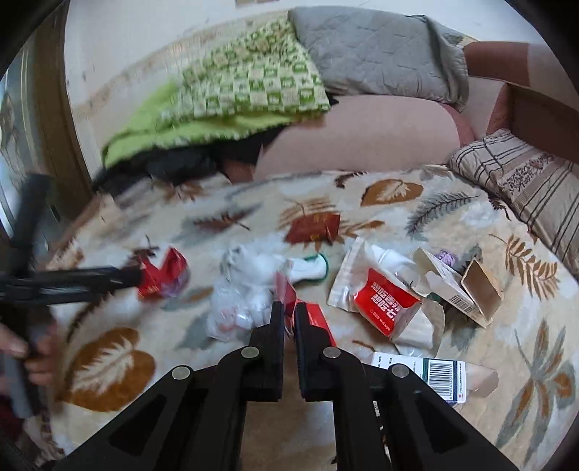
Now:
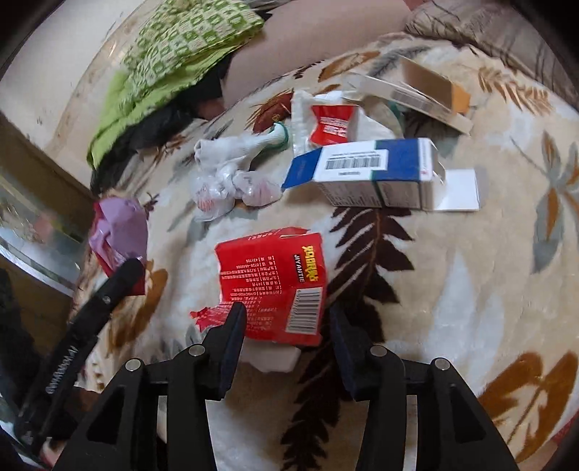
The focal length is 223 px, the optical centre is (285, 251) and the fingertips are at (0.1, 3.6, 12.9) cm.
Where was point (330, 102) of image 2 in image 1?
[392, 278]
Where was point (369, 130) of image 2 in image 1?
[417, 323]
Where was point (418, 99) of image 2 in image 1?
[467, 304]
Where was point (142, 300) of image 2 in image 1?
[116, 374]
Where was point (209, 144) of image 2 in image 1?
[250, 257]
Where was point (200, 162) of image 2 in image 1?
[230, 268]
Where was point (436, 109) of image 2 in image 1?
[474, 311]
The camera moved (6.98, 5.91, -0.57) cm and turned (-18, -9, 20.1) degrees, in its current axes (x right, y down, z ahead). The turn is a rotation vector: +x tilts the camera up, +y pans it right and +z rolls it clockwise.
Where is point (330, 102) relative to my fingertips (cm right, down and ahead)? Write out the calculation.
In image 1: (392, 278)
Lens distortion: significant, but it mostly cancels in the depth
Corrected for the turn = (392, 278) rotated by (18, 9, -20.1) degrees = (434, 157)
Parallax in x = 434 − 330 = 104 px
Pixels from centre = 434 − 285 = 149 px
Depth = (focal length × move right − pixels from centre × move ahead) ÷ parallax = (223 × 6.98 − 149 × (-0.57)) ÷ 104 = (1556.54 − (-84.93)) ÷ 104 = 1641.47 ÷ 104 = 15.8 cm
Right of the camera ≈ 3.9 cm
Down from the camera ≈ -12.8 cm
From the fingertips = (right, down, depth) − fingertips = (3.9, -12.8, 15.8) − (0.1, 3.6, 12.9) = (3.8, -16.4, 2.9) cm
Would closing now pinch that exact spot? no
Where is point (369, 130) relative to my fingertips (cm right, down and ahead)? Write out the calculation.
In image 1: (417, 323)
Lens distortion: too large to triangulate
Depth by eye ≈ 13.7 cm
Right of the camera ≈ 6.1 cm
Down from the camera ≈ -8.8 cm
From the fingertips = (right, down, depth) − fingertips = (6.1, -8.8, 13.7) − (0.1, 3.6, 12.9) = (6.0, -12.4, 0.8) cm
Would closing now pinch that exact spot? no
